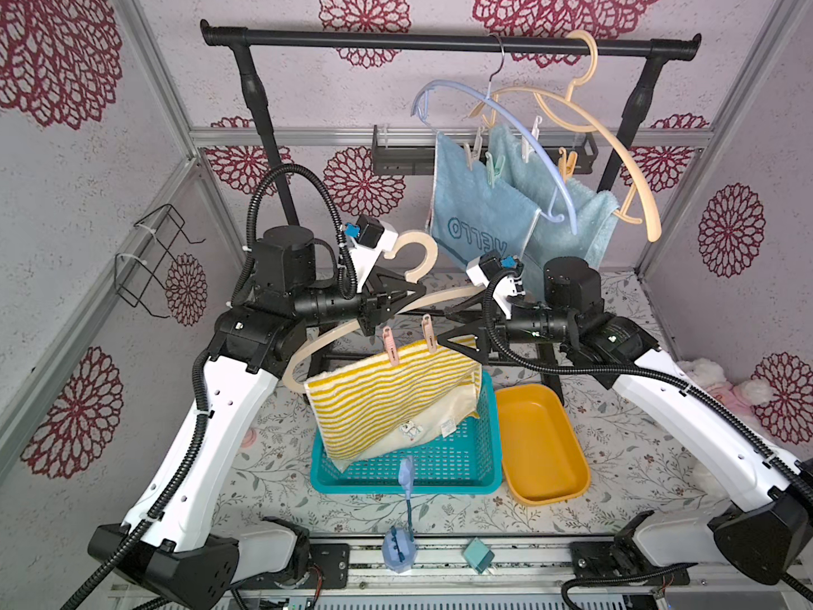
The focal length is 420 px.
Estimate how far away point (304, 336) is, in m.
0.499
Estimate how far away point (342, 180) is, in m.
1.053
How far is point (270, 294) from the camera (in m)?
0.479
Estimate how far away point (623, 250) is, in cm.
123.1
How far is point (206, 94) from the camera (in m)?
0.884
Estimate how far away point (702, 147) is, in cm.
96.4
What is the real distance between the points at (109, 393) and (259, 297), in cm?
47.6
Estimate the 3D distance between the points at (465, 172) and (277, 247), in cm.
39.8
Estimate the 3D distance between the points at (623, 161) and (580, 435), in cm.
60.0
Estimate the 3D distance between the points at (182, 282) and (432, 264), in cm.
68.2
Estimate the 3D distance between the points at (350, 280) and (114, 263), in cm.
51.1
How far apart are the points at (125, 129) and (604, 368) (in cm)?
91.3
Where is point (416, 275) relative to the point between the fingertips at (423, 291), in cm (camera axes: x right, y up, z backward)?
-0.9, 2.1, 1.6
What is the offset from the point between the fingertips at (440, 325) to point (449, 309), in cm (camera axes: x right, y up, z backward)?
1.5, 2.5, -2.0
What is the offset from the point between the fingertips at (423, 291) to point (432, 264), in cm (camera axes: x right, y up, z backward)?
1.3, 3.6, 2.3
